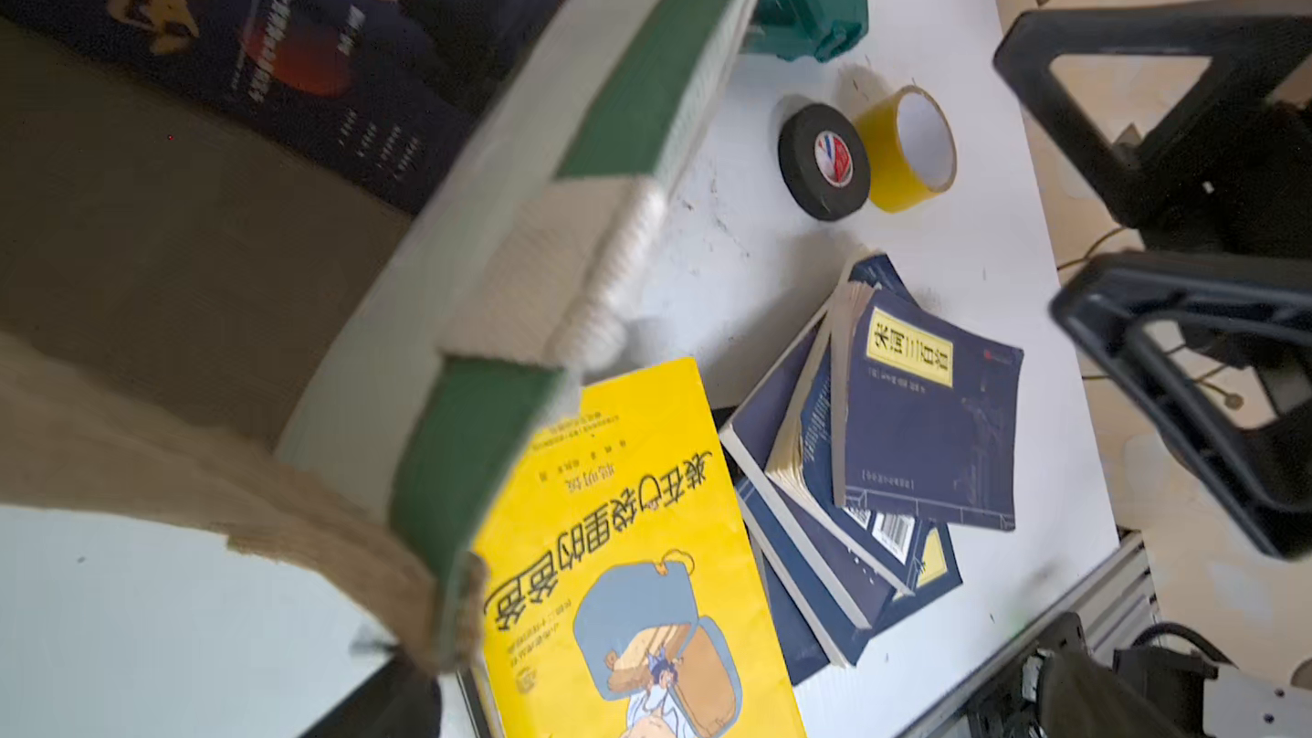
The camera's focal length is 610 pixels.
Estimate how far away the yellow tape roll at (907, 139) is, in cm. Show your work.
Actual size ≈ 8.3 cm
Edges: (881, 102), (926, 199)
Size in pixels = √((926 - 881)² + (199 - 102)²) = 107 px
Distance from the camera = focal length · actual size / size in pixels = 610 · 8.3 / 107 = 47.3 cm
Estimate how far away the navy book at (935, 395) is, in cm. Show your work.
Actual size ≈ 13.1 cm
Edges: (924, 520), (943, 320)
Size in pixels = √((943 - 924)² + (520 - 320)²) = 201 px
Distance from the camera = focal length · actual size / size in pixels = 610 · 13.1 / 201 = 39.8 cm
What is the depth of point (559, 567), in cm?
27.7
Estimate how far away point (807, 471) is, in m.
0.35
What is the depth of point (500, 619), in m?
0.26
